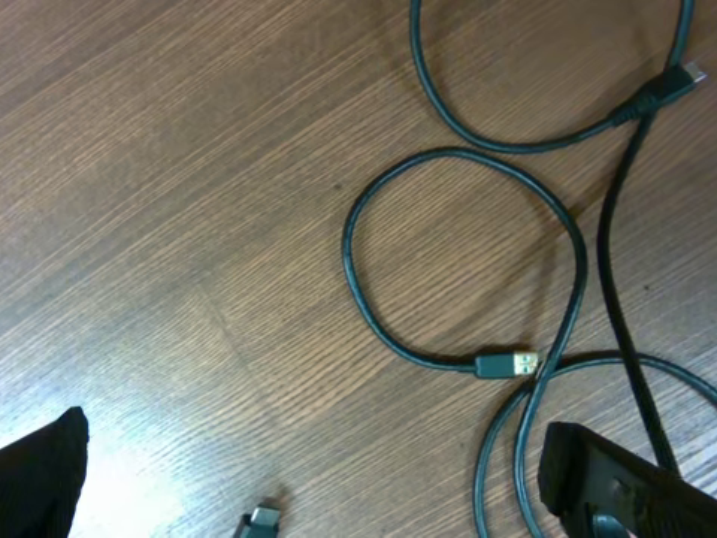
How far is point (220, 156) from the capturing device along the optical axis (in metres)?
0.29

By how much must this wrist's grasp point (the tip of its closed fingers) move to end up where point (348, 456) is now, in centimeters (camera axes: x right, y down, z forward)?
(0.2, 6.7, 16.8)

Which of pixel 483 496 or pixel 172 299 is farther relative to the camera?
pixel 172 299

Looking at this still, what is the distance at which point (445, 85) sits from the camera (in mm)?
281

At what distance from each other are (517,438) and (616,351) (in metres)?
0.07

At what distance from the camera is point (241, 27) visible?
11.63 inches

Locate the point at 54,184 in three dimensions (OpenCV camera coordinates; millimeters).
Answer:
(-194, -54, 293)

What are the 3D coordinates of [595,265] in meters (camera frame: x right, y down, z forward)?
(0.124, -0.002, 0.265)

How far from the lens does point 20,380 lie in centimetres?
28.1

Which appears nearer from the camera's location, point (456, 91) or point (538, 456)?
point (538, 456)

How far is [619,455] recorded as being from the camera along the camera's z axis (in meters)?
0.08

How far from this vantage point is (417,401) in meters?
0.26

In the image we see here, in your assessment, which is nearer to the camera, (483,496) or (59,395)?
(483,496)

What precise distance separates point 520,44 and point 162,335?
266 millimetres

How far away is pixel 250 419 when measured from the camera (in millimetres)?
269

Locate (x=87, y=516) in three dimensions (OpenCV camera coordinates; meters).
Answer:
(-0.158, 0.145, 0.269)

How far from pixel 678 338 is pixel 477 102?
0.16 m

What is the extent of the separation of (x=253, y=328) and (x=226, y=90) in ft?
0.48

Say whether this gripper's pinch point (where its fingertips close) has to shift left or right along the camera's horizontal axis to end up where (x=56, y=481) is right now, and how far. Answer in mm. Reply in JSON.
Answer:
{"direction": "left", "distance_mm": 45}

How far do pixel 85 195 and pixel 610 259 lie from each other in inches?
12.11

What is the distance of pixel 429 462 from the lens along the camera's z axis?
0.26 metres

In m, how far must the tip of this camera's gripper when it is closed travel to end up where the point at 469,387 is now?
0.18

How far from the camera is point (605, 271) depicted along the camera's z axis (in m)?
0.26

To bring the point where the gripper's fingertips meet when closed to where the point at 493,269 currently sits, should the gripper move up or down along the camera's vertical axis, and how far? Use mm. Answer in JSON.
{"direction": "up", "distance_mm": 34}

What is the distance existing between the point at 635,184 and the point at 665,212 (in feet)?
0.07
